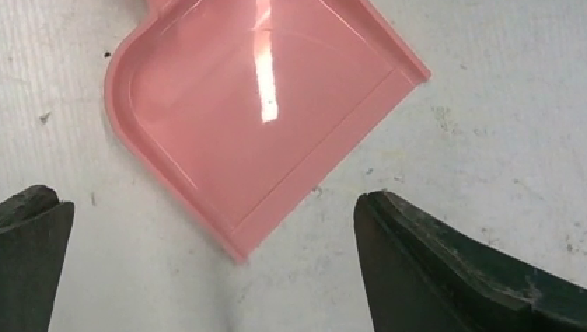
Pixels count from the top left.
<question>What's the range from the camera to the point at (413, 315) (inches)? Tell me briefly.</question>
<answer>The point at (413, 315) lies at roughly 4.4 in from the camera.</answer>
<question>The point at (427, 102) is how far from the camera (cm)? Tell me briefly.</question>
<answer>In camera coordinates, the point at (427, 102) has a depth of 34.6 cm.</answer>
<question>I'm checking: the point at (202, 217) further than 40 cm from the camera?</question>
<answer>No.</answer>
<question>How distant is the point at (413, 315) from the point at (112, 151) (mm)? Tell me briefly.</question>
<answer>The real-world distance between the point at (112, 151) and the point at (413, 315) is approximately 236 mm.</answer>
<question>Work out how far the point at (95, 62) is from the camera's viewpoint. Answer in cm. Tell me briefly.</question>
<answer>The point at (95, 62) lies at roughly 31.0 cm from the camera.</answer>
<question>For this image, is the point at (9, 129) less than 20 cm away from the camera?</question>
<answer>No.</answer>
